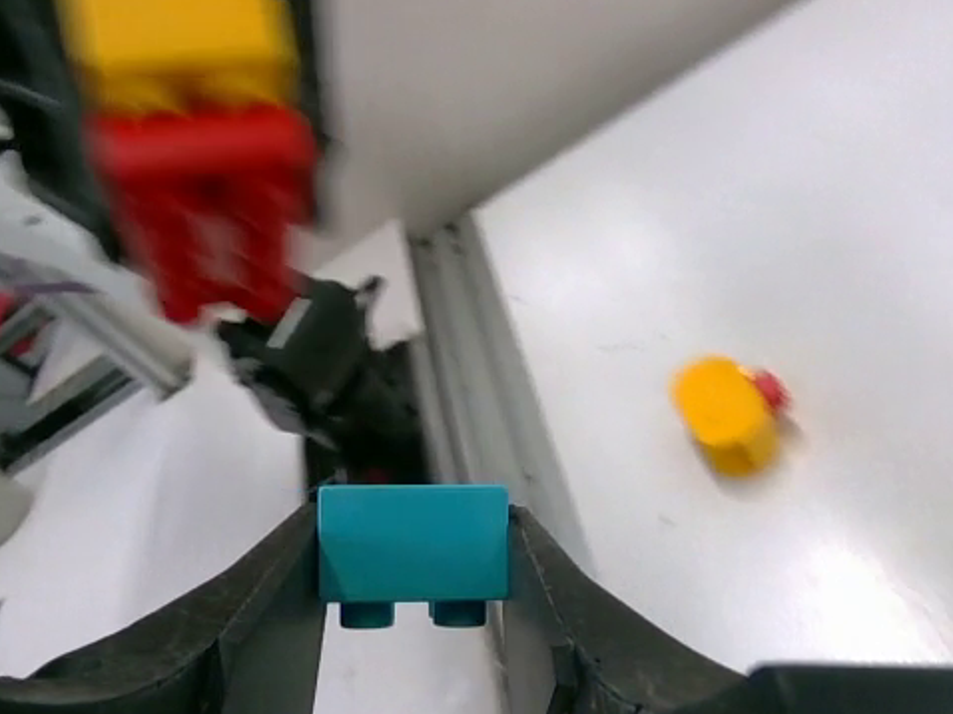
The span of the rounded yellow brick @ (728, 417) from edge to edge is 39mm.
Based on the photo, the length of the rounded yellow brick @ (728, 417) is estimated at 67mm.
The estimated depth of the rounded yellow brick @ (728, 417) from the camera is 395mm.
